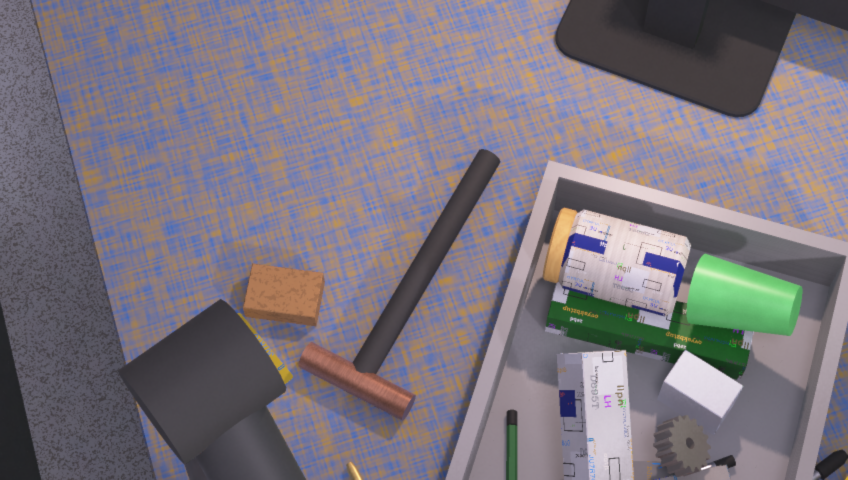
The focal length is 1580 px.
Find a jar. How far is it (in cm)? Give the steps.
Location: (616, 260)
Opposite edges: (550, 242), (681, 278)
Size in the image = sqrt((681 - 550)^2 + (278 - 242)^2) = 136 px
Actual size ≈ 12.0 cm
Depth = focal length * actual size / size in the image = 1580 * 12.0 / 136 = 139.4 cm
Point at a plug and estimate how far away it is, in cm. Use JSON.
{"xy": [830, 464], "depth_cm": 142.4}
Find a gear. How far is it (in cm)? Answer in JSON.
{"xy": [682, 446], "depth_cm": 136.6}
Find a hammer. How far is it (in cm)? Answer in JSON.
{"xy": [402, 304], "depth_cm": 148.4}
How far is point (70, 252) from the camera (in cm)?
248.7
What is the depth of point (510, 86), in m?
1.610
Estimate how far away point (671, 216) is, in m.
1.483
